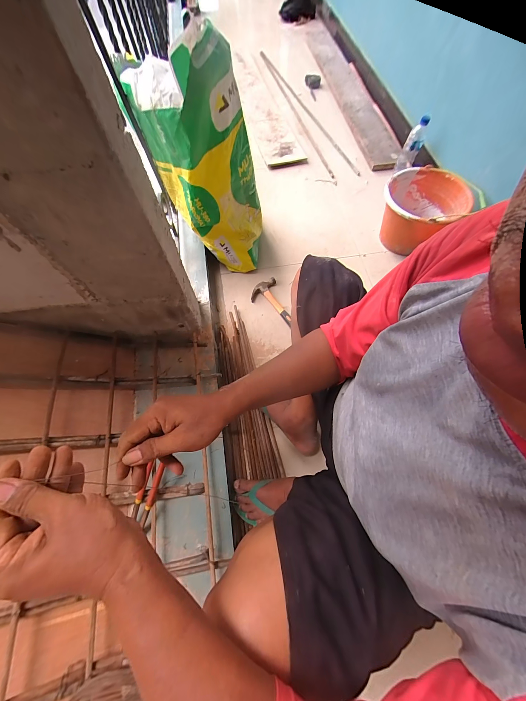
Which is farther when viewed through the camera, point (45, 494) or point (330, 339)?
point (330, 339)

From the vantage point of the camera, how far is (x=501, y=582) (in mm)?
151

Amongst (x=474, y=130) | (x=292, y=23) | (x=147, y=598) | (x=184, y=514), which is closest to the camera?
(x=147, y=598)

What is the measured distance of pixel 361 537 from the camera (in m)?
0.330

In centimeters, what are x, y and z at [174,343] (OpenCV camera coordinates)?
(-26.3, -2.1, 75.8)

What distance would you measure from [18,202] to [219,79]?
48.3cm

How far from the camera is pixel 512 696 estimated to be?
12.7 centimetres

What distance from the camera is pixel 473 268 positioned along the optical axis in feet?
0.712

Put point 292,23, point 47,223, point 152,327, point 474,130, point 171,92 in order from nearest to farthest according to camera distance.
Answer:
point 47,223
point 171,92
point 152,327
point 474,130
point 292,23

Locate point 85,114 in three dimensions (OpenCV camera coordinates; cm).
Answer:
(-19.3, -25.8, 27.9)

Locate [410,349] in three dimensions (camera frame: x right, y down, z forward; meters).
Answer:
(0.144, -0.001, 0.250)

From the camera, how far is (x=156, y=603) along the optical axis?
0.679 feet

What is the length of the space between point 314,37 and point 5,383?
7.224 ft

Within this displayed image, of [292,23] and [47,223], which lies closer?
[47,223]

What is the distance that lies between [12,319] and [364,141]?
60.22 inches

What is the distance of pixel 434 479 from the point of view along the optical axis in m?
0.204

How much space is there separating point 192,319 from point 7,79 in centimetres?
51.5

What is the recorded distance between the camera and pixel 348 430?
34.7cm

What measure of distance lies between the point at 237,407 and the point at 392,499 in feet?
0.646

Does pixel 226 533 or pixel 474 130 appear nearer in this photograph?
pixel 226 533

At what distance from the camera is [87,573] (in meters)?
0.203

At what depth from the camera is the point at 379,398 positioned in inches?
11.61

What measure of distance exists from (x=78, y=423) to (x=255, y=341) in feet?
1.763
